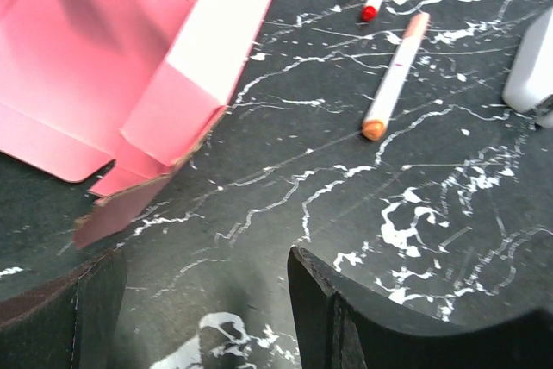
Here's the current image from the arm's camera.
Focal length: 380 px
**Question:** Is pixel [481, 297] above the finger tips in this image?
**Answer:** no

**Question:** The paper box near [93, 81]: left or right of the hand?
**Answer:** left

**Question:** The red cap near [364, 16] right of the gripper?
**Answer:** yes

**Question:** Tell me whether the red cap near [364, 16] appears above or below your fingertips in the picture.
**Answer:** above

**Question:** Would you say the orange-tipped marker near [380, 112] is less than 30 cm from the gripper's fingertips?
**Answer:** yes

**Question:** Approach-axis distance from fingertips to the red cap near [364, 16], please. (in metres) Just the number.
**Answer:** 0.188

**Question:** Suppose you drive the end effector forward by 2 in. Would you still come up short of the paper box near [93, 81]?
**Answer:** yes

